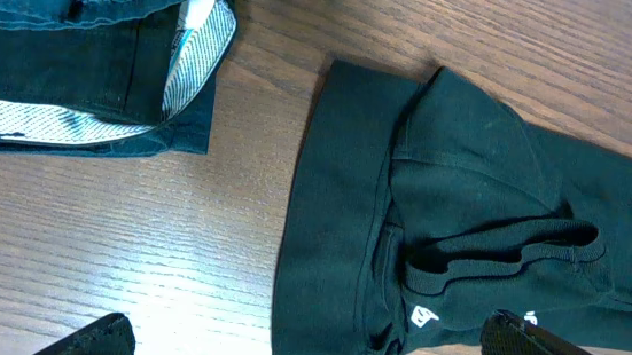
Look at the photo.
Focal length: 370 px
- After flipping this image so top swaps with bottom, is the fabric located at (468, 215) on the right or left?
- right
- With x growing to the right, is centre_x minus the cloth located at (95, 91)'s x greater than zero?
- yes
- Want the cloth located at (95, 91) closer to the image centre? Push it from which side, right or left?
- left
